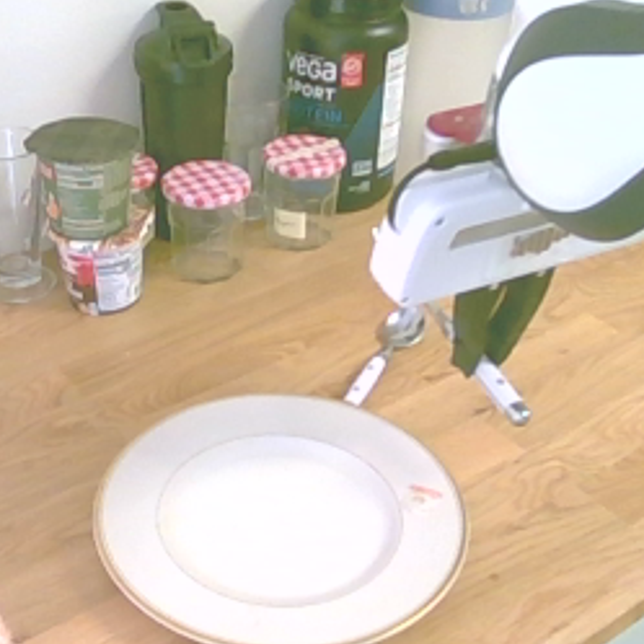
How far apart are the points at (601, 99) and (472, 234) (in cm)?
19.0
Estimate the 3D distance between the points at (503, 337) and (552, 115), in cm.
28.9
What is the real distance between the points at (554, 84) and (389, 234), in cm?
18.2
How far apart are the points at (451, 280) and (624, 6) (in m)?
0.23
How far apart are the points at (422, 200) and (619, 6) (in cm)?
17.7
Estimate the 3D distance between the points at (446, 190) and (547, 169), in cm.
13.4
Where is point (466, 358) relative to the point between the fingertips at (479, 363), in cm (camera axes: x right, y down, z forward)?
-1.2, -0.3, -1.3
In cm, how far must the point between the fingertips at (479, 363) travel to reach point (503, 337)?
3.0
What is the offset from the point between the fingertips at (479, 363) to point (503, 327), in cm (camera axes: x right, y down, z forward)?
0.9, -2.4, -2.5
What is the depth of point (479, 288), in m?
0.64
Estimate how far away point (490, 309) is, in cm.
65.2
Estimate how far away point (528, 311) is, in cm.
67.0
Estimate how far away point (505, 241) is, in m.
0.60
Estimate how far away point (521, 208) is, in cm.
58.4
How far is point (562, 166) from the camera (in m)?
0.42
